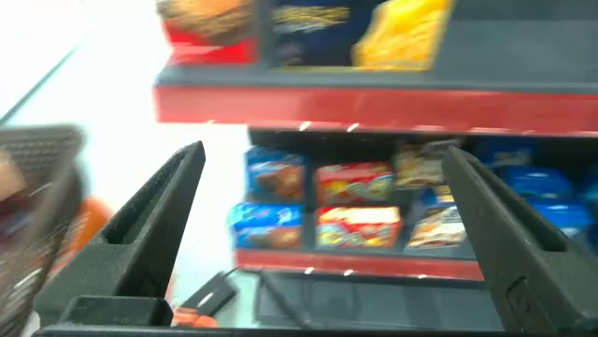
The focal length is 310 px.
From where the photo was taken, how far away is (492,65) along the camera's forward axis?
1.092ft

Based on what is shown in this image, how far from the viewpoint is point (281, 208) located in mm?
598

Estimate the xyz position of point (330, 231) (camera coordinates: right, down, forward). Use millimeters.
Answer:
(62, 110, 607)

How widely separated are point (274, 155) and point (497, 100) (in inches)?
16.56

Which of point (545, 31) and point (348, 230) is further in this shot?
point (348, 230)

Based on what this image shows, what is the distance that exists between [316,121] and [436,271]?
47.7 centimetres

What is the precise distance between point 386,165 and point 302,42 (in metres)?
0.40

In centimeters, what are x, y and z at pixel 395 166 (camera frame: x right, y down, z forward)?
(19.9, -2.0, 63.4)

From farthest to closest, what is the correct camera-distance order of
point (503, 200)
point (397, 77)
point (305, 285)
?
point (305, 285)
point (397, 77)
point (503, 200)

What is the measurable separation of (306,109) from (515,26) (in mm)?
300

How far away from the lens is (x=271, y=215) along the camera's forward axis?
23.14 inches

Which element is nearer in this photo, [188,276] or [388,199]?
[388,199]

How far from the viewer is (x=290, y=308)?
0.91 meters

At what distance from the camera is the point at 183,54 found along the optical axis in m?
0.33

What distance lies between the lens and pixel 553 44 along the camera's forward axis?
1.170ft

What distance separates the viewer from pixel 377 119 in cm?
32.1

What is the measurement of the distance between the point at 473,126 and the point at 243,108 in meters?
0.24

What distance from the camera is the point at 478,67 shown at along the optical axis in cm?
32.9

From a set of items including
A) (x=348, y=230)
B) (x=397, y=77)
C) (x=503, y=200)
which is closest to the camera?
(x=503, y=200)

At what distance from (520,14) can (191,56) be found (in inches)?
16.88

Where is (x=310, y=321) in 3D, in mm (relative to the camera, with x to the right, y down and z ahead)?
(34, 426, 899)

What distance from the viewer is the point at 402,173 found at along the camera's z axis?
0.64m

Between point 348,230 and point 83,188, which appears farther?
point 348,230
